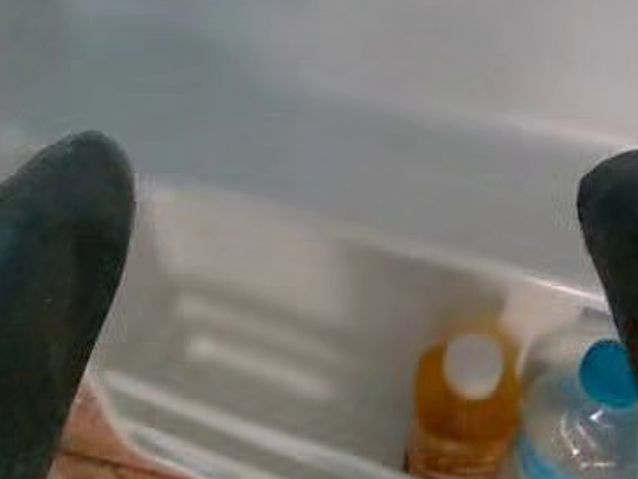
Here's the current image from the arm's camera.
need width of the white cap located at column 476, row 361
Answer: 0.031 m.
